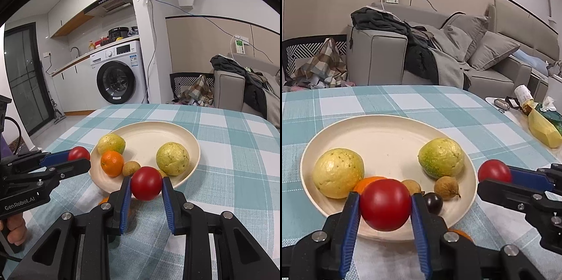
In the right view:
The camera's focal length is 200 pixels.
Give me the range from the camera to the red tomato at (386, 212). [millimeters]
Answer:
94
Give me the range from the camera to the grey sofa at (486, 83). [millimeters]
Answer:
1540
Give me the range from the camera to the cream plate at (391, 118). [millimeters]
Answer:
353
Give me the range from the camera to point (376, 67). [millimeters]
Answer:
1104
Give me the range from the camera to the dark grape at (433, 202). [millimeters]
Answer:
201
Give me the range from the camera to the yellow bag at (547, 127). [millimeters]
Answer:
717
